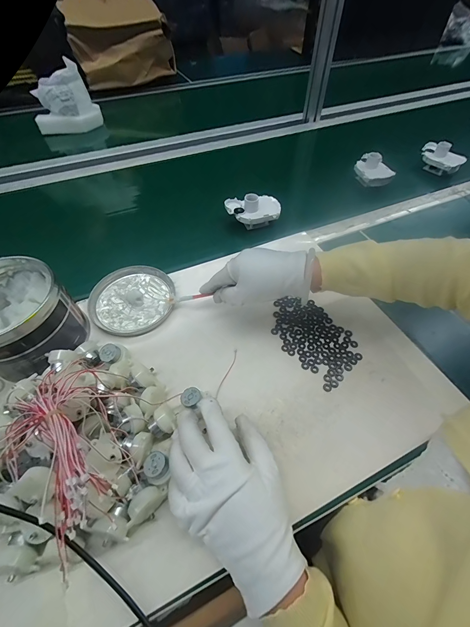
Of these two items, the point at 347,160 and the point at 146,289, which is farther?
the point at 347,160

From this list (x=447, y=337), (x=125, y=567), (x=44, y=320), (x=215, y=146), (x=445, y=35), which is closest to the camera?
(x=125, y=567)

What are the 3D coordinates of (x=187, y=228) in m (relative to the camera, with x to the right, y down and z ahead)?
(-0.280, -0.500, 1.633)

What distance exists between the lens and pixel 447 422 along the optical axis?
25.9 cm

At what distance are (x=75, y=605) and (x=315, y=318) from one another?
0.403m

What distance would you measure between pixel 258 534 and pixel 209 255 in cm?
156.8

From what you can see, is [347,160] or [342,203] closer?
[347,160]

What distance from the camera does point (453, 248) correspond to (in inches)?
11.91

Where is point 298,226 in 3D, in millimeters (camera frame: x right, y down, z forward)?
(273, -377, 1201)

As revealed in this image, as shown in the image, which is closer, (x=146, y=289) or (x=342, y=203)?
(x=146, y=289)

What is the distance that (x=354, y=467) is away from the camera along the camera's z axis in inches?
12.04

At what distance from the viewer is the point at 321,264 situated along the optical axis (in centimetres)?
32.2

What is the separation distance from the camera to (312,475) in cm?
30.2

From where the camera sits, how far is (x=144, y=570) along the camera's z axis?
256 millimetres

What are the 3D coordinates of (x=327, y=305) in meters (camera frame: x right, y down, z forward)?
(0.143, -0.013, 0.428)

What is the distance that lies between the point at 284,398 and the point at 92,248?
62.77 inches

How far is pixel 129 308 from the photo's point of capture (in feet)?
1.414

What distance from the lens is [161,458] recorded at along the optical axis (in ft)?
0.942

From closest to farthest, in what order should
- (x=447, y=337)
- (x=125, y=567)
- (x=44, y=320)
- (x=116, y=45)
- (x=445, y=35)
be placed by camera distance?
(x=125, y=567) → (x=44, y=320) → (x=447, y=337) → (x=116, y=45) → (x=445, y=35)

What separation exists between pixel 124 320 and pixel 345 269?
12.46 inches

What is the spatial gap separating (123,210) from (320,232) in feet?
4.394

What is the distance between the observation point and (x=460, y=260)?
0.294 meters

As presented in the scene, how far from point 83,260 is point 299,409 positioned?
1.626 m
